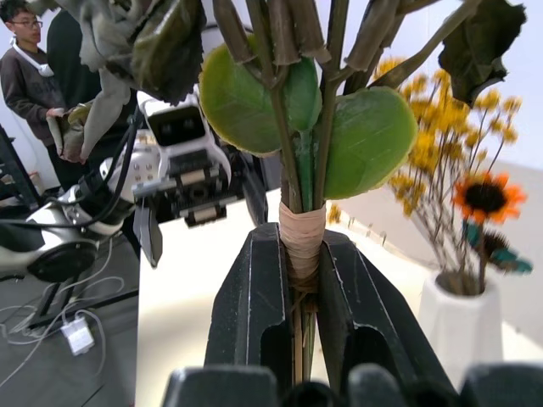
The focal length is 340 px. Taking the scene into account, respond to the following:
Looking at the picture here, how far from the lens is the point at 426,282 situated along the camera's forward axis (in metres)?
0.260

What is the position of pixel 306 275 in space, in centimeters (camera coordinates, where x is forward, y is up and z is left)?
(8.1, -1.8, -1.0)

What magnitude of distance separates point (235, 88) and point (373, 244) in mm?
495

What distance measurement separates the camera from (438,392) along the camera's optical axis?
4.5cm

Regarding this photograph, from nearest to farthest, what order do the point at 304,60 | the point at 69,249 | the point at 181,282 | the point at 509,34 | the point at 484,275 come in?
1. the point at 304,60
2. the point at 509,34
3. the point at 484,275
4. the point at 69,249
5. the point at 181,282

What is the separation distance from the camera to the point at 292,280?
0.269 feet

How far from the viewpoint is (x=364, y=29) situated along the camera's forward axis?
0.063m

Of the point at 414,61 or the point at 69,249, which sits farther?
the point at 69,249

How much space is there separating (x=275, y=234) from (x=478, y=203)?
176 mm

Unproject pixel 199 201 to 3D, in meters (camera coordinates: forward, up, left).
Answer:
(0.279, 0.002, 0.056)

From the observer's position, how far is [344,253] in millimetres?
75

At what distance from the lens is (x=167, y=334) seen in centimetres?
41.6

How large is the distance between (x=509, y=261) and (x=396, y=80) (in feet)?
0.650

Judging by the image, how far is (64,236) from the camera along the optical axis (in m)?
0.367

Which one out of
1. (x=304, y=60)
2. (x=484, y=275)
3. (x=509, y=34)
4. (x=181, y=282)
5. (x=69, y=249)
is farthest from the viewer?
(x=181, y=282)

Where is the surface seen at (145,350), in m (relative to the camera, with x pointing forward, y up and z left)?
(0.395, -0.176, 0.145)

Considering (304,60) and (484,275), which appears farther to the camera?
(484,275)

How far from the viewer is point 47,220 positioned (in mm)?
360

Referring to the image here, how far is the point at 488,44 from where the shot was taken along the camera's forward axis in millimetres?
95

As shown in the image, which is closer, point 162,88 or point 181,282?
point 162,88

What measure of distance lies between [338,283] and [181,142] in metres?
0.216

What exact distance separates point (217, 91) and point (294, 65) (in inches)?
0.72
